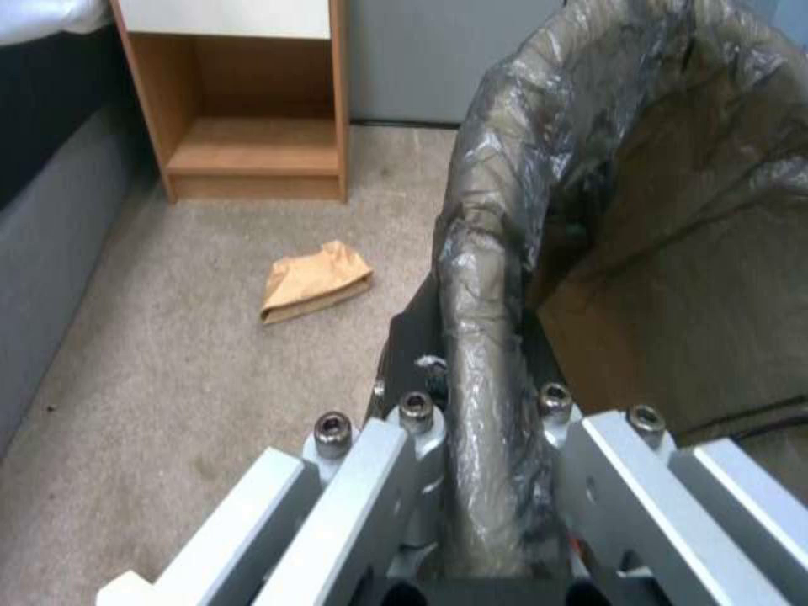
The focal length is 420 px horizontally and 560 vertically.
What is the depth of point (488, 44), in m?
1.041
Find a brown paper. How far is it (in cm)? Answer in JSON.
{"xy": [314, 280], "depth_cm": 71.2}
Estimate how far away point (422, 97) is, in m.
1.109
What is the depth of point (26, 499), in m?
0.521
